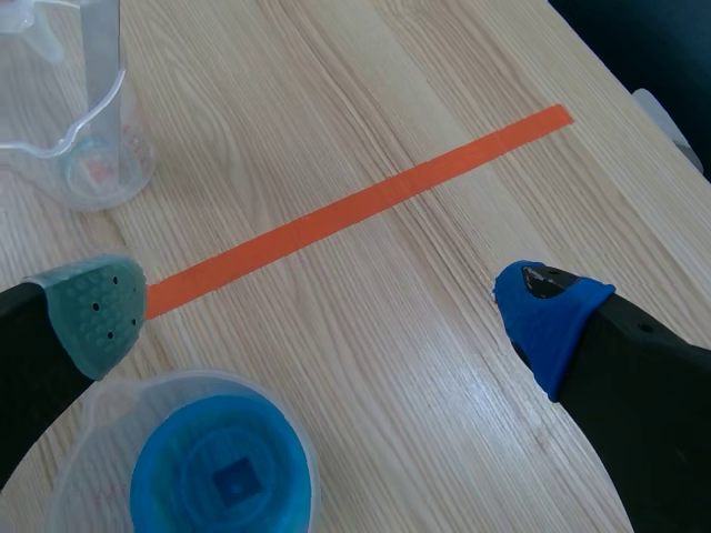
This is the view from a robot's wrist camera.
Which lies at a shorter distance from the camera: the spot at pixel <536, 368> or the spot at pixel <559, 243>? The spot at pixel <536, 368>
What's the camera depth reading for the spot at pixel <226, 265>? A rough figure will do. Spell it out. Twenty-seven centimetres
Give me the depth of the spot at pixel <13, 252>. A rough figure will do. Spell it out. Twenty-six centimetres
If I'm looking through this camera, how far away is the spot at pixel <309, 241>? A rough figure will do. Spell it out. Twenty-nine centimetres
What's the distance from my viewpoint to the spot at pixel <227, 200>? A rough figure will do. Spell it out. Twenty-nine centimetres
